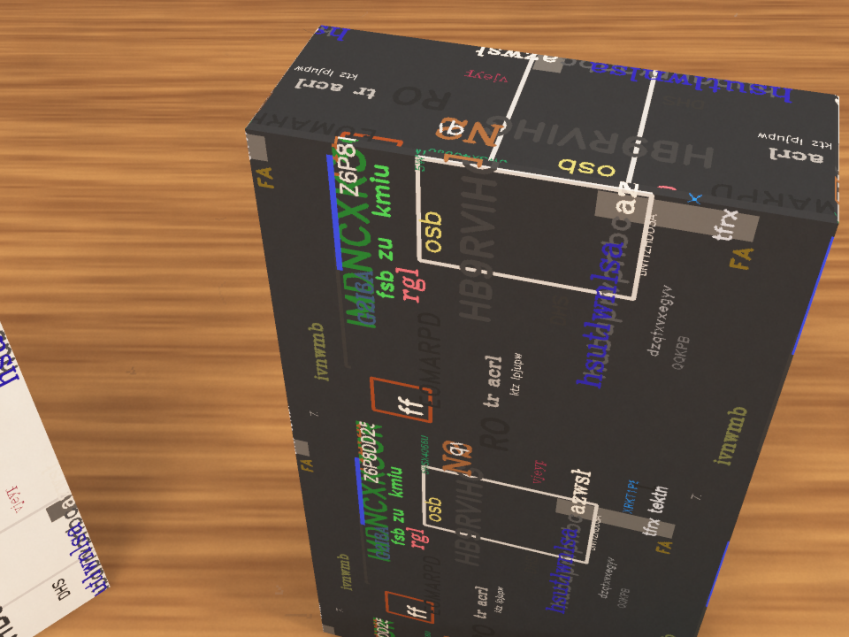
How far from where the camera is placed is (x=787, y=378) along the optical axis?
0.347m

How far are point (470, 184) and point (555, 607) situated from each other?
0.119 metres

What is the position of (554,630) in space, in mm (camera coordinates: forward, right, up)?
(247, 31, -74)

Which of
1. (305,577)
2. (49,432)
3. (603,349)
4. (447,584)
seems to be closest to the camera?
(603,349)

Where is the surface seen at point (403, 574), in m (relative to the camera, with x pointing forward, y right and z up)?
(0.249, -0.005, -0.062)

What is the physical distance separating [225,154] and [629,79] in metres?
0.294

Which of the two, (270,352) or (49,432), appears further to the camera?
(270,352)

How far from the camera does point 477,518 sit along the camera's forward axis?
225mm

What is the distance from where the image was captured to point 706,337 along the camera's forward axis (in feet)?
0.562

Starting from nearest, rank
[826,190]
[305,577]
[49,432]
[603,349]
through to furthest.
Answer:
[826,190], [603,349], [305,577], [49,432]

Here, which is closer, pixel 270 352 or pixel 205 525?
pixel 205 525

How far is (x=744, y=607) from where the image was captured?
28.6 centimetres

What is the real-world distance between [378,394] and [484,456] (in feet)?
0.082

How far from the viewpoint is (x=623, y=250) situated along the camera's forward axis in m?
0.164

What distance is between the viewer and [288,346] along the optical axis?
0.203 m

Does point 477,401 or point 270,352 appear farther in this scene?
point 270,352

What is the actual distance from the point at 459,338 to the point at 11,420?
0.370 feet

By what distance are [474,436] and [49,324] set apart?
21.9 centimetres

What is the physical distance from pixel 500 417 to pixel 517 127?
60 mm

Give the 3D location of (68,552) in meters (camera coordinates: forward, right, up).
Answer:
(0.273, -0.094, -0.062)

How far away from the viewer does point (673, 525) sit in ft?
0.681

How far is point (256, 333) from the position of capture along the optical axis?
365 millimetres

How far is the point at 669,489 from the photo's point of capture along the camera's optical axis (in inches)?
7.88
